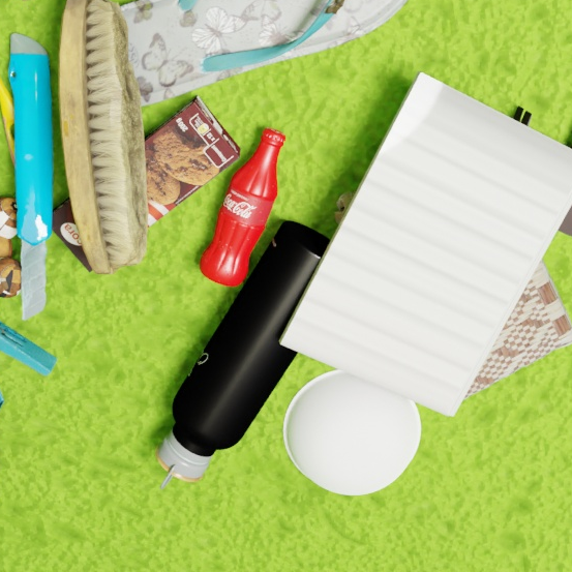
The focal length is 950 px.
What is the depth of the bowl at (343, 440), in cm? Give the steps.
Edge pixels: (283, 433), (421, 433)
Real span parallel to the image plane ≈ 10.8 cm
Span in pixels = 421 - 283 = 138 px
Depth = focal length * real span / span in pixels = 950 * 10.8 / 138 = 74.3 cm
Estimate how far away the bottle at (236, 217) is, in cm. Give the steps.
Edge pixels: (276, 130), (218, 284)
Real span parallel to the image plane ≈ 12.1 cm
Span in pixels = sqrt((276 - 218)^2 + (284 - 130)^2) = 165 px
Depth = focal length * real span / span in pixels = 950 * 12.1 / 165 = 69.7 cm
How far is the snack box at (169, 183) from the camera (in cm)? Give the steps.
Edge pixels: (66, 246), (220, 124)
Real span parallel to the image plane ≈ 14.4 cm
Span in pixels = sqrt((220 - 66)^2 + (246 - 124)^2) = 196 px
Depth = focal length * real span / span in pixels = 950 * 14.4 / 196 = 69.8 cm
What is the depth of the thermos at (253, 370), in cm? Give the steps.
Edge pixels: (319, 233), (163, 487)
Real span parallel to the image plane ≈ 22.5 cm
Span in pixels = sqrt((319 - 163)^2 + (487 - 233)^2) = 298 px
Depth = focal length * real span / span in pixels = 950 * 22.5 / 298 = 71.7 cm
